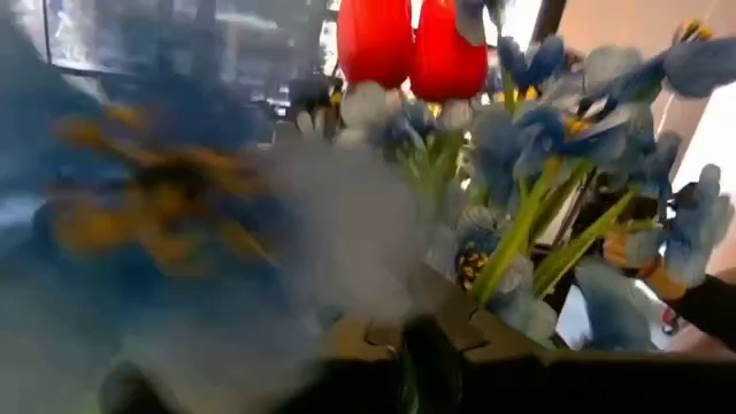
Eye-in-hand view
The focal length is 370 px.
Determine whether the spot at x=452, y=294 is positioned at a distance of less than 4 inches from the camera. Return a boolean.
true
Find the distance between the spot at x=504, y=345 and the camera. Use inches.
2
Where along the depth axis is the spot at x=482, y=315, counting from the camera? Use inches.
3
